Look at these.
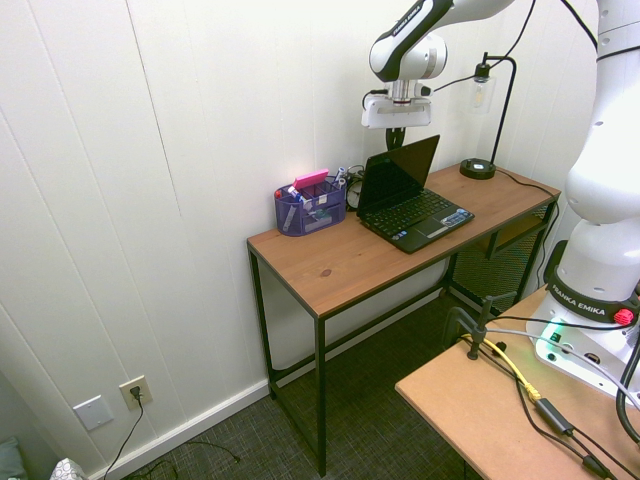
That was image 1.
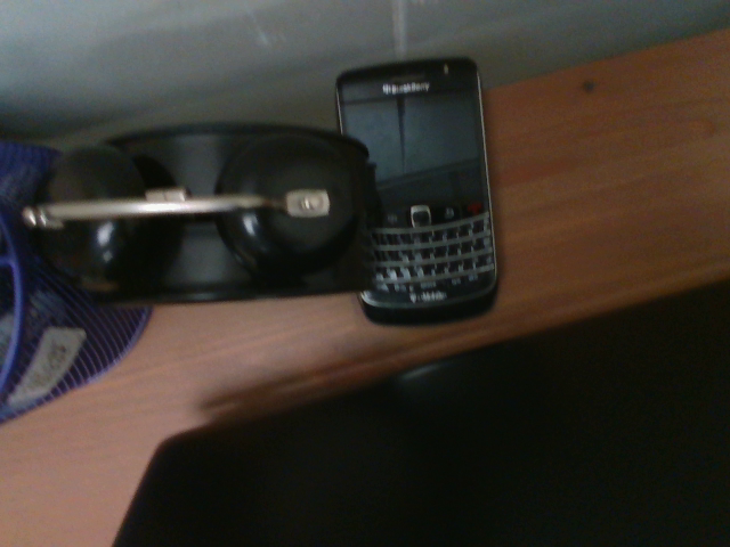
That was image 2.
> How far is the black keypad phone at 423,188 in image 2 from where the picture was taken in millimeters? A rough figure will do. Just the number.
260
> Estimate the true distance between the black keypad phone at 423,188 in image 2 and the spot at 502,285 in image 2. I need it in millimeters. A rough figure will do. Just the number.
49
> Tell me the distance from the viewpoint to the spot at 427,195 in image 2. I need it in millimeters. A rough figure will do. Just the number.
260
